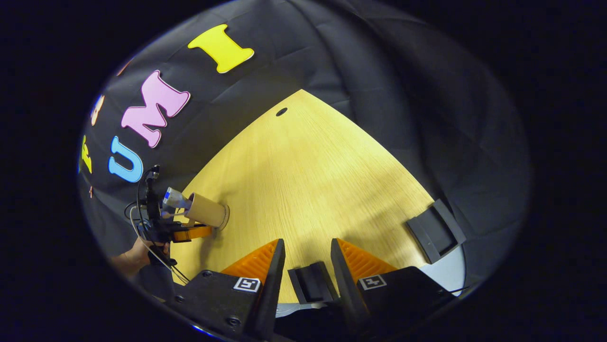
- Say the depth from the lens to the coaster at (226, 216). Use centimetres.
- 37 cm.
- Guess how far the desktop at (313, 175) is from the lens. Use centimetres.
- 29 cm.
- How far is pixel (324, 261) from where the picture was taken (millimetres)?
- 181 mm.
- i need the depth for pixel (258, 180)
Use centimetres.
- 38 cm.
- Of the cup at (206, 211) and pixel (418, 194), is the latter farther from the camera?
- No.
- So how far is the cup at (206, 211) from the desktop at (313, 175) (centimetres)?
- 29 cm.
